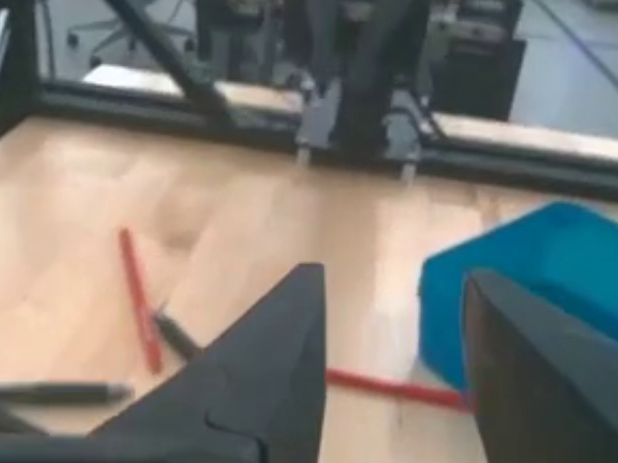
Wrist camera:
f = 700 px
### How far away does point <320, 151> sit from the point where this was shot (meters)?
0.703 m

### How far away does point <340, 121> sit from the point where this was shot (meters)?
0.705 m

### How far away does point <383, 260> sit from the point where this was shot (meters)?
0.565 m

